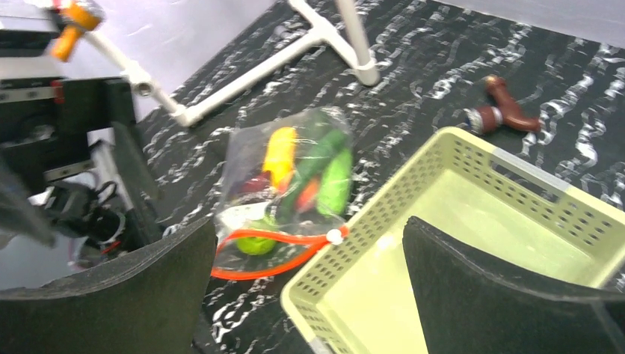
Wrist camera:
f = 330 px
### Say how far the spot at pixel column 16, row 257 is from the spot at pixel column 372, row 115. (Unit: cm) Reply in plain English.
A string stretched from the spot at pixel column 16, row 257 to the spot at pixel column 372, row 115 would measure 85 cm.

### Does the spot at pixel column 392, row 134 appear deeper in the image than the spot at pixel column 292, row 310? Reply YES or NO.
YES

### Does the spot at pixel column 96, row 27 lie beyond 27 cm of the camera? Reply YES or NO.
YES

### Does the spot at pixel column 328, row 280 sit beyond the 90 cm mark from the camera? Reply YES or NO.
NO

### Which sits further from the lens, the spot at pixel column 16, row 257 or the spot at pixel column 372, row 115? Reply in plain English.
Between the spot at pixel column 16, row 257 and the spot at pixel column 372, row 115, the one that lies farther from the camera is the spot at pixel column 16, row 257.

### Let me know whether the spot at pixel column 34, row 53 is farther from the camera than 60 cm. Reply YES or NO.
NO

